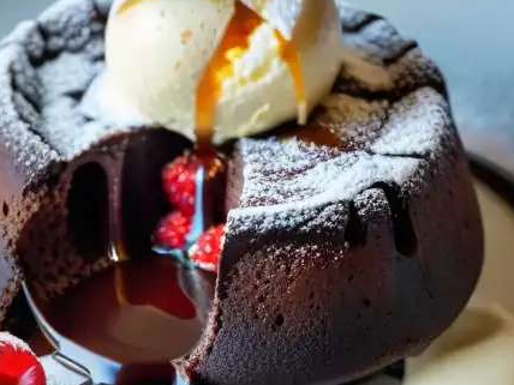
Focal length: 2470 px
Question: Estimate depth: the chocolate lava cake seen at (290, 199). Report lengths in mm. Leave out the unit.
Answer: 371

Question: Tell me the distance from the viewpoint to the scoop of vanilla ice cream seen at (198, 19). Report lengths in mm. Leave out the unit.
Answer: 376

Question: How far does the scoop of vanilla ice cream seen at (198, 19) sit from the chocolate lava cake seen at (290, 199)? Report lengths in mm. Leave out the unit.
Answer: 31

